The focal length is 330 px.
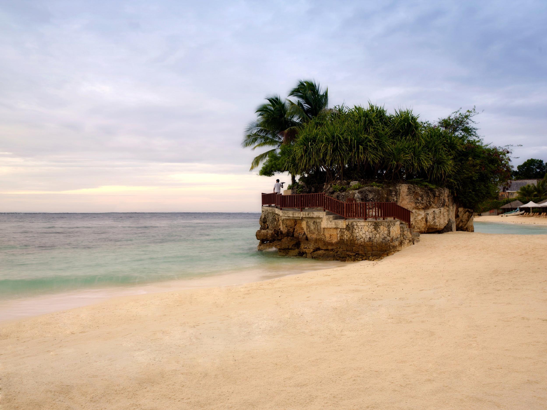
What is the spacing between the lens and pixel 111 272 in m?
14.0

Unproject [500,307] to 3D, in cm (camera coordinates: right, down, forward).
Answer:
(369, 167, 538)

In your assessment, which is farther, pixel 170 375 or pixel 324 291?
pixel 324 291

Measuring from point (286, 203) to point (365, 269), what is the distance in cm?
781

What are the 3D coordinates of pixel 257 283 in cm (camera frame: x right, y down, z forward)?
(-46, 222, 936)

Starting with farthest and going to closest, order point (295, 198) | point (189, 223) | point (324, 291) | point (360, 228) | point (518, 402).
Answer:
point (189, 223)
point (295, 198)
point (360, 228)
point (324, 291)
point (518, 402)

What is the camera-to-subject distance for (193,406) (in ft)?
10.3

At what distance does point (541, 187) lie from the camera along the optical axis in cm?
5200

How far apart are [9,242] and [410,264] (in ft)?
102

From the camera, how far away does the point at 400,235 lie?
1327 centimetres

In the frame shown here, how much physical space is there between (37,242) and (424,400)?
32.7 meters

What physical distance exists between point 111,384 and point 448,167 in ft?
60.5

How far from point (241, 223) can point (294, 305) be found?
6447 cm

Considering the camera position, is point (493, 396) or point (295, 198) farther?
point (295, 198)

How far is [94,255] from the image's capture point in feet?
65.5

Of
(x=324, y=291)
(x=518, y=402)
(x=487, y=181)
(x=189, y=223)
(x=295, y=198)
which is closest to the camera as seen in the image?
(x=518, y=402)

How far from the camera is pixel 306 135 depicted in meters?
18.1

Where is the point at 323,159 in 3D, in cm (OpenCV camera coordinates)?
(273, -249, 1820)

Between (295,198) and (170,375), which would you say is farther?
(295,198)

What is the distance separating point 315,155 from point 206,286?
31.7 ft

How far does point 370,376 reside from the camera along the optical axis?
3498 mm

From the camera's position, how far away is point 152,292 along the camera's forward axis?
33.1 feet

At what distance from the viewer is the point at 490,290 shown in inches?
253
